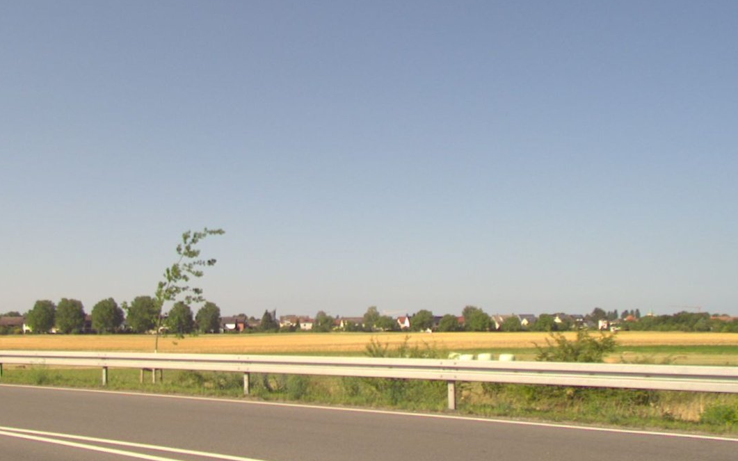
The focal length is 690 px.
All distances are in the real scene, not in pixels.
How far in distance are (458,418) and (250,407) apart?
3436 millimetres

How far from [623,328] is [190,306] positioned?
1495cm

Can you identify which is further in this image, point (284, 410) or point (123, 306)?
point (123, 306)

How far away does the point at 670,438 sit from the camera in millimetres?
8205

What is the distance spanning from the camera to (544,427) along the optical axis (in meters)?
8.91

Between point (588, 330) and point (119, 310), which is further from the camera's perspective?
point (588, 330)

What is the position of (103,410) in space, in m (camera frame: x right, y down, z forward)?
(-4.35, 2.85, 10.70)

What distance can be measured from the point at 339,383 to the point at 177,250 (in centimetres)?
902

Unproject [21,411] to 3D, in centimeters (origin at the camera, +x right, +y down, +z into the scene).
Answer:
(-567, 284, 1049)

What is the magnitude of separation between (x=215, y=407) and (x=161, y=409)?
35.5 inches

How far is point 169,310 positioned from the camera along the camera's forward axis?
776 inches

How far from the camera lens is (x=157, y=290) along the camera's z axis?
2009cm

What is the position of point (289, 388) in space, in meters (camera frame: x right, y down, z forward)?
(-1.49, 2.86, 12.72)

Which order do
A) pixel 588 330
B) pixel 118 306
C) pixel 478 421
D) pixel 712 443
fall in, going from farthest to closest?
1. pixel 588 330
2. pixel 118 306
3. pixel 478 421
4. pixel 712 443

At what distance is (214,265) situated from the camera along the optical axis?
2046cm

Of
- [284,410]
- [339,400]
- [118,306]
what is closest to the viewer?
[284,410]

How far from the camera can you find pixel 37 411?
1040 centimetres

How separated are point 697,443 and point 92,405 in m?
9.04

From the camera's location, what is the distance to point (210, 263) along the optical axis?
801 inches

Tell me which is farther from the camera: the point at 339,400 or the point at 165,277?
the point at 165,277

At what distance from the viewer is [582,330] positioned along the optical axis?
26205 mm

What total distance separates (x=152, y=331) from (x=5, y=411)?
358 inches

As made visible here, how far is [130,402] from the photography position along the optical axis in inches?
465
